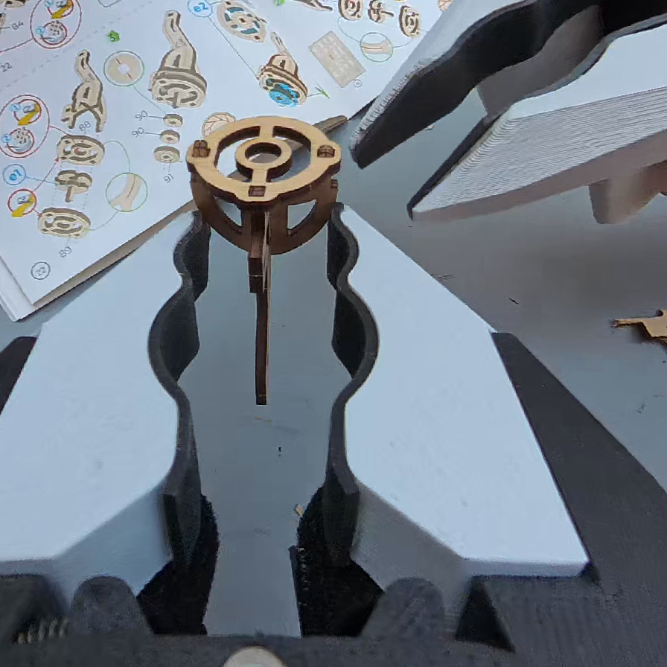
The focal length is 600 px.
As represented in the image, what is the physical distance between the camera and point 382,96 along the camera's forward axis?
0.433 ft

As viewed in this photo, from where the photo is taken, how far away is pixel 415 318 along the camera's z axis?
0.100 meters

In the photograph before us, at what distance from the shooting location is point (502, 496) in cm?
7.4

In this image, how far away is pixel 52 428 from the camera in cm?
7.7

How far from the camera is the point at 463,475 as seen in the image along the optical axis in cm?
7.7

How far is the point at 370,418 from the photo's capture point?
0.082 meters

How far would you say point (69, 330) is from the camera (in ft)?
0.302
